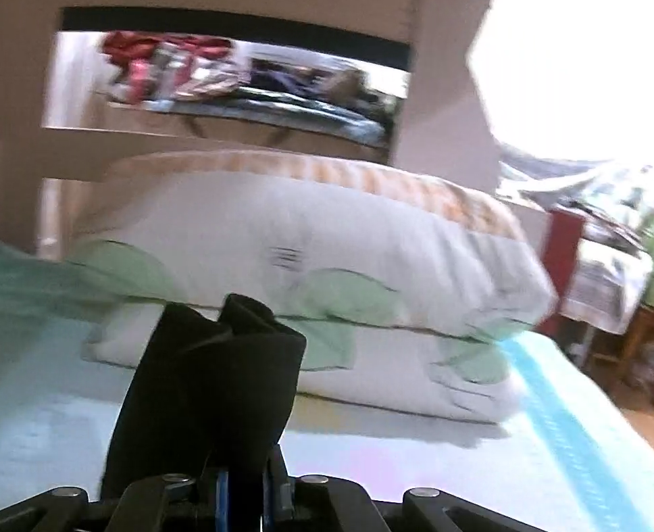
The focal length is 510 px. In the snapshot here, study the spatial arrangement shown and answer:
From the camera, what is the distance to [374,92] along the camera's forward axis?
1410 millimetres

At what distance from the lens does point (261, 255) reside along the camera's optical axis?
1.953ft

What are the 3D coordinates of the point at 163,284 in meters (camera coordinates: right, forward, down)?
(-0.198, 0.592, 0.021)

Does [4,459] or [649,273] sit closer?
[4,459]

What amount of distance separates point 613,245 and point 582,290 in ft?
0.701

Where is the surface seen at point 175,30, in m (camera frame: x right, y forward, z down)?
(-0.291, 0.938, -0.501)

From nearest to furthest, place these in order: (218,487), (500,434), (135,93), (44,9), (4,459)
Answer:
(218,487), (4,459), (500,434), (44,9), (135,93)

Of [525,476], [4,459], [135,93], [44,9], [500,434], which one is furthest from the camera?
[135,93]

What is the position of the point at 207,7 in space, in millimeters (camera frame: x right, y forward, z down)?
(-220, 917, -537)

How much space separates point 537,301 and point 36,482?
0.656 m

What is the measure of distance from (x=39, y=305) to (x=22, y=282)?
0.355 ft

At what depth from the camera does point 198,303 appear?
613 mm

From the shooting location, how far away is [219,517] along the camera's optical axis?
0.088m

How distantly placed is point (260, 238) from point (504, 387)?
15.58 inches

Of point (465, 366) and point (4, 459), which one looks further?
point (465, 366)

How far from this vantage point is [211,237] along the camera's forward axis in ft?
1.921

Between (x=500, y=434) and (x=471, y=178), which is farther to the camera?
(x=471, y=178)

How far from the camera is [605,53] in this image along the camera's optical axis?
1838mm

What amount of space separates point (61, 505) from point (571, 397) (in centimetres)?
93.9

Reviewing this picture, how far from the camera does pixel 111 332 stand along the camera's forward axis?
0.599m

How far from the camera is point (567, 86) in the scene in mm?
1862

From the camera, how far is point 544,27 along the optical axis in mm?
1792

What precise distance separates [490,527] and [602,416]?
0.888 metres
